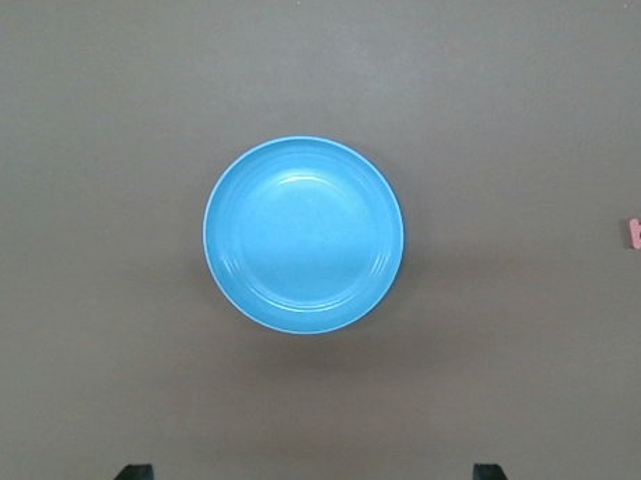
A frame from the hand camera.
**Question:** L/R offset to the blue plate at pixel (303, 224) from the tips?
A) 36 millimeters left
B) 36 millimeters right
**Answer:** A)

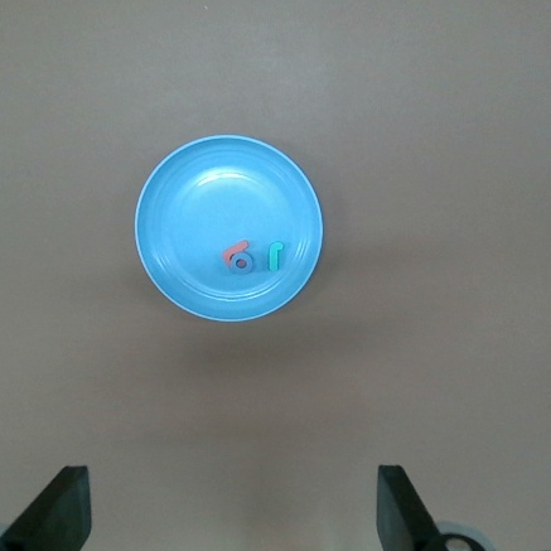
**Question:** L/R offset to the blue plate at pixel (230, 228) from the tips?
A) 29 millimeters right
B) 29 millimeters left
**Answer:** B)

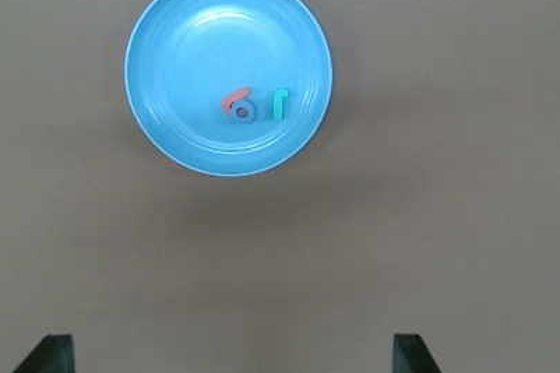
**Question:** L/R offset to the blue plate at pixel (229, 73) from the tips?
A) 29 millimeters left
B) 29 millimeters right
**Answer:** A)

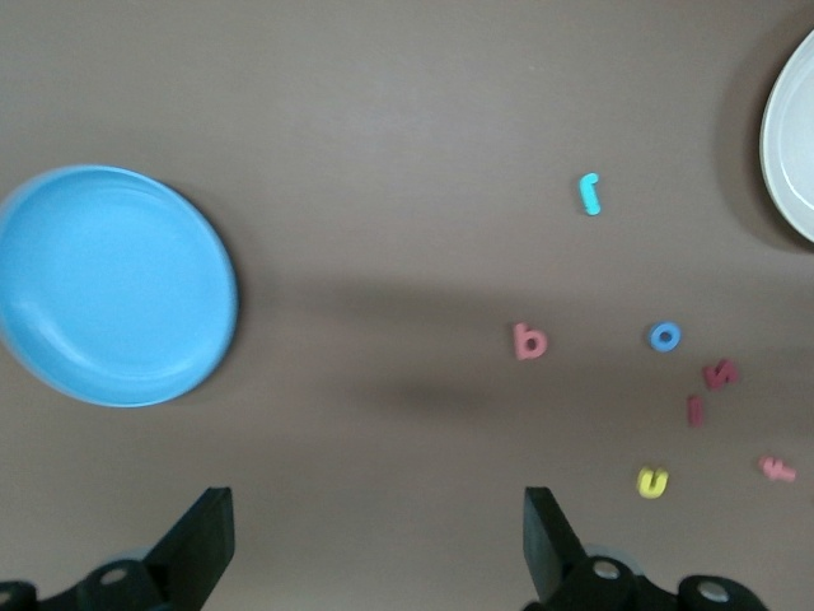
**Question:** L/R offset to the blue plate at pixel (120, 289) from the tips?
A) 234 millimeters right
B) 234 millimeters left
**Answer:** B)

